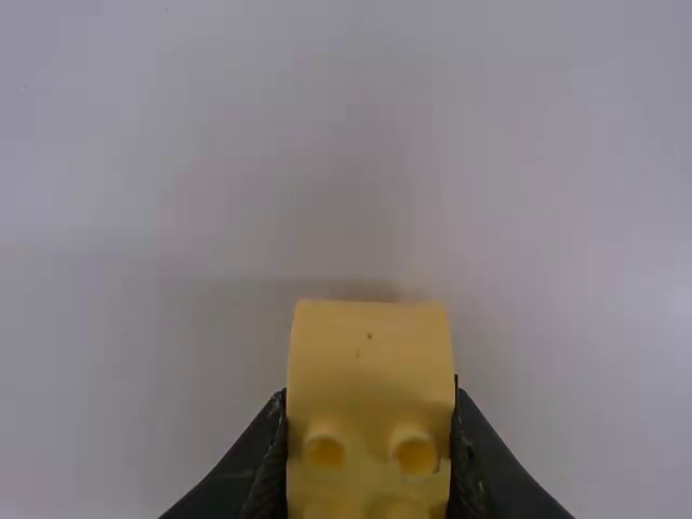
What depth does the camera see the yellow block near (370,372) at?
The depth is 8.2 centimetres.
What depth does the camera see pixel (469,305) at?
The depth is 11.3 centimetres.
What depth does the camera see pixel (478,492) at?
The depth is 6.1 centimetres.
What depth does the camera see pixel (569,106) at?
The depth is 10.5 centimetres.
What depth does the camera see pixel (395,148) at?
The depth is 10.6 centimetres.
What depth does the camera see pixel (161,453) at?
The depth is 11.7 centimetres.
